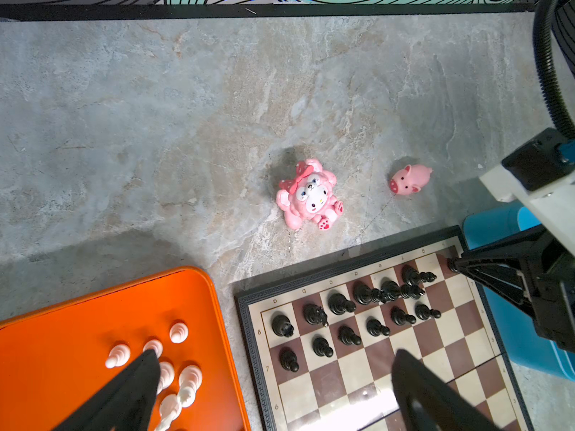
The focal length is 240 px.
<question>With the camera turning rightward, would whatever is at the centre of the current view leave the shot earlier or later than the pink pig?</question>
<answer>earlier</answer>
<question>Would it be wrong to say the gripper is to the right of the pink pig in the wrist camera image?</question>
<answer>yes</answer>
